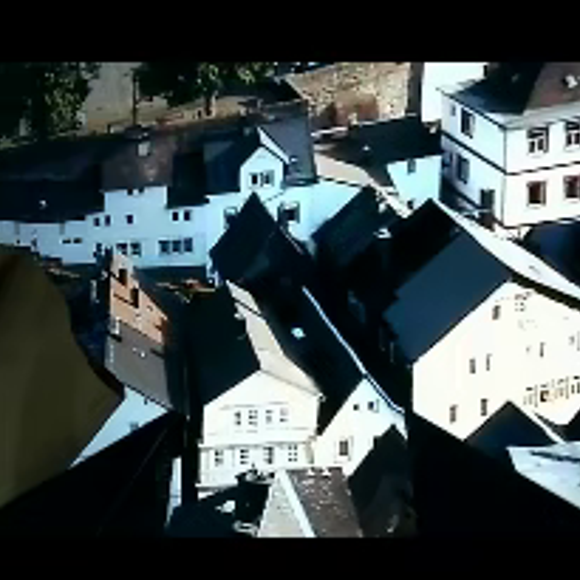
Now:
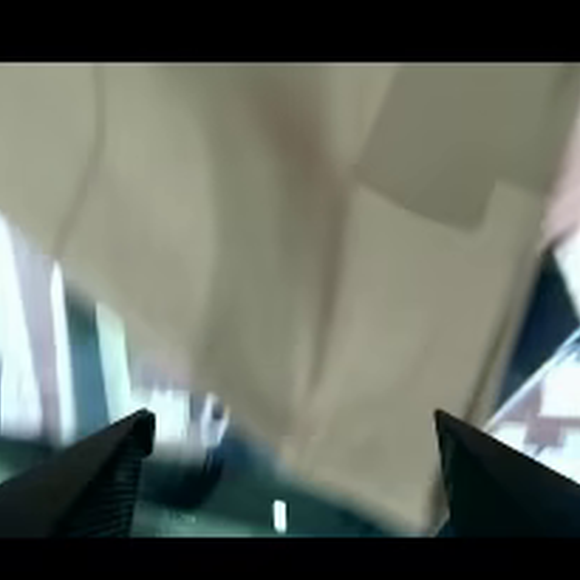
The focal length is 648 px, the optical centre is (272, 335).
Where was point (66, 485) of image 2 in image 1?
on the gripper
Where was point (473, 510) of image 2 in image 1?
on the gripper
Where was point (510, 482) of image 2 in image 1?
on the gripper
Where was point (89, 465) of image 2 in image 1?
on the gripper
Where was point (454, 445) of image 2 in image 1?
on the gripper
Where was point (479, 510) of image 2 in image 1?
on the gripper
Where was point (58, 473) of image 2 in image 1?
on the gripper
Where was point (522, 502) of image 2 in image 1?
on the gripper
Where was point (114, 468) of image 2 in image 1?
on the gripper
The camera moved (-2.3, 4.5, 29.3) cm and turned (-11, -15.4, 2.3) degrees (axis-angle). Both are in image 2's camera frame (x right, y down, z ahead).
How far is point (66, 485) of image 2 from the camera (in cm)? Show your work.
In image 1: it moves with the camera, so can't triangulate
Depth by eye ≈ 12.0 cm
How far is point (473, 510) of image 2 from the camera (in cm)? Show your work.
In image 1: it moves with the camera, so can't triangulate
Depth by eye ≈ 14.1 cm
